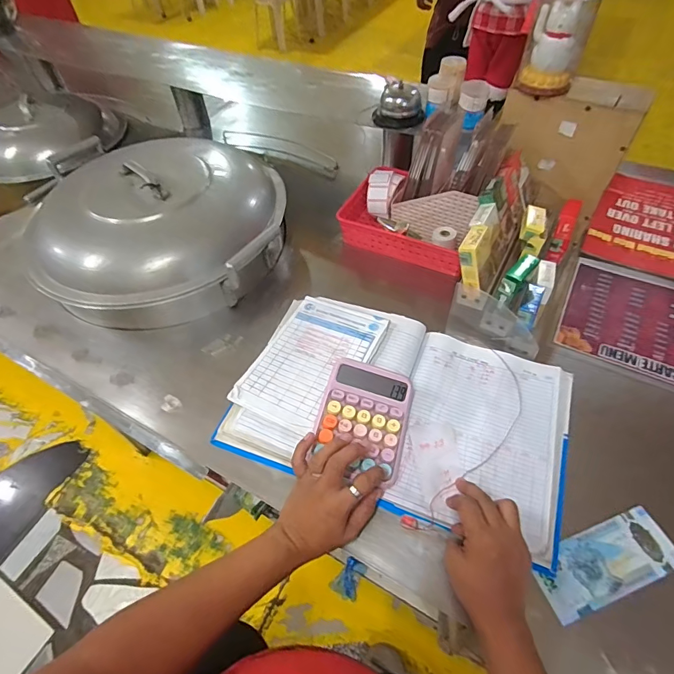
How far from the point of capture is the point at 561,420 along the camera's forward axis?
0.557 meters

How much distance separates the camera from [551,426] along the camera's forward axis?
0.545 metres

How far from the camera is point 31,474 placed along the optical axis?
1.590 meters

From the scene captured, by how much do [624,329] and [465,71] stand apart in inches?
21.43

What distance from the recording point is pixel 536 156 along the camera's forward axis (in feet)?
2.351

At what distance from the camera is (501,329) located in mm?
606

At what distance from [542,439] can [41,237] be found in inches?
33.40

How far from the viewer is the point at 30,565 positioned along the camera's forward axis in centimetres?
137.3

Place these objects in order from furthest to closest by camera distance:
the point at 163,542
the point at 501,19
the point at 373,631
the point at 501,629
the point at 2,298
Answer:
the point at 163,542, the point at 373,631, the point at 2,298, the point at 501,19, the point at 501,629

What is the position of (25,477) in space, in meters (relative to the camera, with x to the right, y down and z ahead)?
(-1.185, 0.536, 1.580)

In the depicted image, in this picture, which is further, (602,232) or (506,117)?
(602,232)

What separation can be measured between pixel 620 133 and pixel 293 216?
0.579m

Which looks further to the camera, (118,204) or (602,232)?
(602,232)

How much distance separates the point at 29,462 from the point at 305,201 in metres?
1.556

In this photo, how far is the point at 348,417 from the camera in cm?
51.5

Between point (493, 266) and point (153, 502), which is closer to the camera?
point (493, 266)

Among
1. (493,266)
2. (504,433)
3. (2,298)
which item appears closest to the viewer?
(504,433)

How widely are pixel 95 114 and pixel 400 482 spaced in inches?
47.79

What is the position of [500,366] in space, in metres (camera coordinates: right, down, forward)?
(0.241, 0.043, 0.612)

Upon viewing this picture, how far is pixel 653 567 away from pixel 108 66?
192.5 cm

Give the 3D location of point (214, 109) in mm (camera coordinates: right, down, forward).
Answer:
(-367, -683, 1248)

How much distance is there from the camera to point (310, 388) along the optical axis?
0.570 meters

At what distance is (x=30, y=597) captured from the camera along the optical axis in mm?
1328
